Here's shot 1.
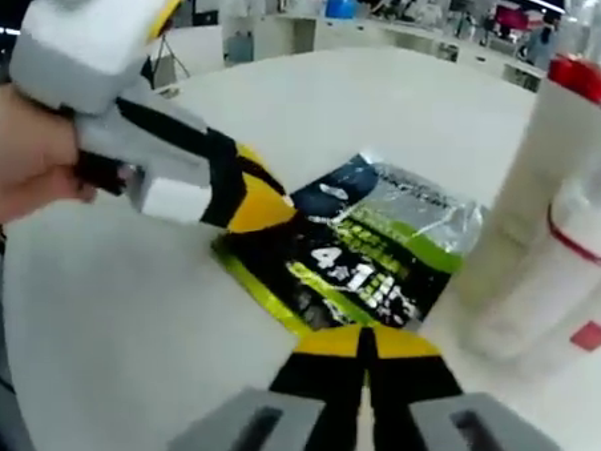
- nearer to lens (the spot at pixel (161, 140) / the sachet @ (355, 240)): the spot at pixel (161, 140)
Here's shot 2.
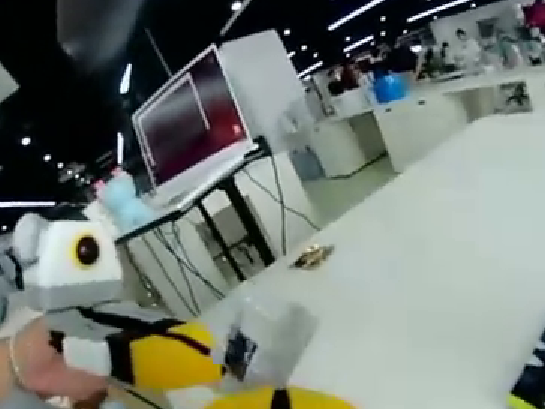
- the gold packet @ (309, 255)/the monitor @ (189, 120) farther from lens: the monitor
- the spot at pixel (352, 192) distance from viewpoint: 315 cm
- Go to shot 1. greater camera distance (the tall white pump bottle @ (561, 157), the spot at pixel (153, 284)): the spot at pixel (153, 284)
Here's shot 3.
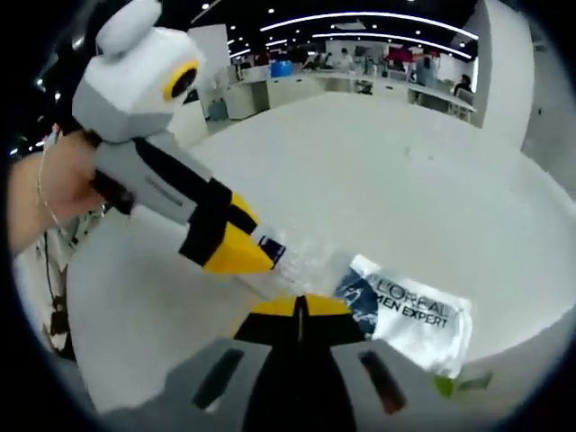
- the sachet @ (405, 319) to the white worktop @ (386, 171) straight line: 19 cm
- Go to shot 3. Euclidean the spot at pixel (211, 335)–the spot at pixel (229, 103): 383 cm
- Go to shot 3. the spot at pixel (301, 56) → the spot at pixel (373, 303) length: 510 cm
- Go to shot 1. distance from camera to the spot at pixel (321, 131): 27 cm
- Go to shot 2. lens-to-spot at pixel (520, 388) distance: 14 cm
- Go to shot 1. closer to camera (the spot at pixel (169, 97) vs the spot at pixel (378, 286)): the spot at pixel (378, 286)
